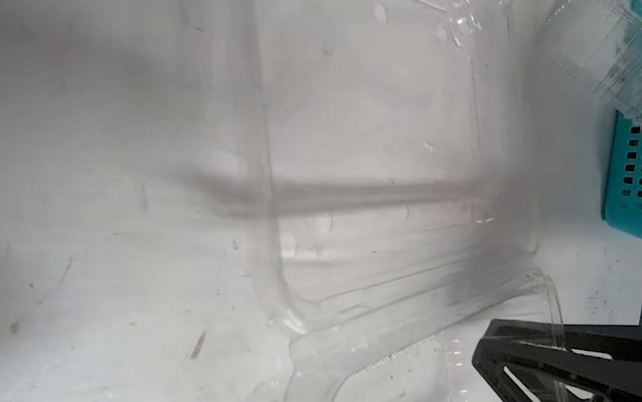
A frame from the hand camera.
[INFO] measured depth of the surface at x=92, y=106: 0.128 metres
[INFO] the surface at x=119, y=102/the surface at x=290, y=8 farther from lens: the surface at x=290, y=8
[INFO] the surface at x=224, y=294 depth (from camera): 0.160 metres
